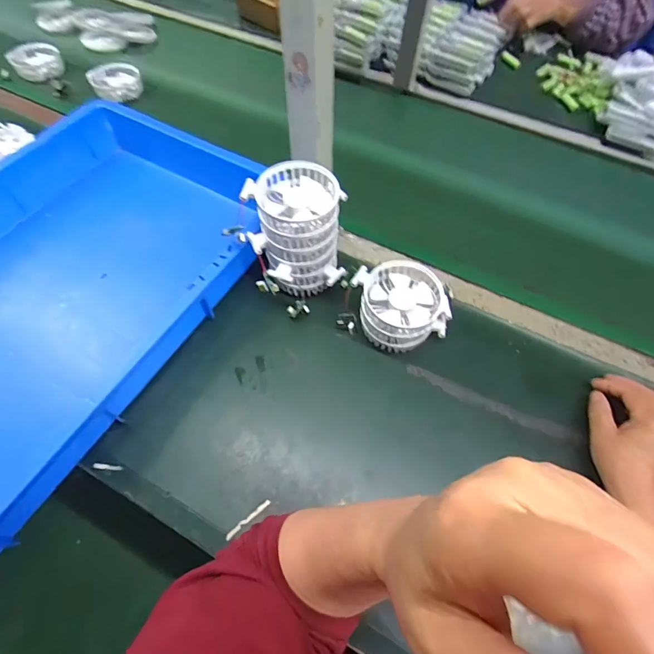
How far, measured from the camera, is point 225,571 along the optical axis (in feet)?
0.912

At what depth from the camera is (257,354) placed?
492 mm

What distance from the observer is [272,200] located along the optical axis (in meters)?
0.432

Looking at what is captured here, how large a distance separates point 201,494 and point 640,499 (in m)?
0.430

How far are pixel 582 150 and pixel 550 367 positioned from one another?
386 mm

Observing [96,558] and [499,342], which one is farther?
[96,558]

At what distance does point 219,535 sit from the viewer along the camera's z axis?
0.393 meters

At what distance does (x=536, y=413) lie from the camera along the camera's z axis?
0.453 metres

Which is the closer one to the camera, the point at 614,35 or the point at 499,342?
the point at 499,342

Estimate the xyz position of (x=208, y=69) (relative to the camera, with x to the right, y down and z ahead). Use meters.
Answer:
(-0.233, -0.507, 0.773)

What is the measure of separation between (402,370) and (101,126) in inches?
23.04

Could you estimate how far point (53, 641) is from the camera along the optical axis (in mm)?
911

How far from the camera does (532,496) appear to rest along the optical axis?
11.8 cm

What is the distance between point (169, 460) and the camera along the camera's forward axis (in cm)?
42.8

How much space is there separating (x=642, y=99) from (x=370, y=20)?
512 millimetres

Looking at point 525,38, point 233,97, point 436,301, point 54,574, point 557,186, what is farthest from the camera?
point 54,574

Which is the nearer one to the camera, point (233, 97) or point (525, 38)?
point (233, 97)

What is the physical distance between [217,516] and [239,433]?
0.282ft

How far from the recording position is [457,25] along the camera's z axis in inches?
30.75

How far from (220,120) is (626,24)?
81.9 cm

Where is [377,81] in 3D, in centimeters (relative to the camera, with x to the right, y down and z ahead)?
(10.2, -49.3, 78.7)

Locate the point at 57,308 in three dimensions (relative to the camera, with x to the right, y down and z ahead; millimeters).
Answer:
(-351, -24, 509)

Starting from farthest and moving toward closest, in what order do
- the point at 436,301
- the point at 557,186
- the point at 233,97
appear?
the point at 233,97 > the point at 557,186 > the point at 436,301
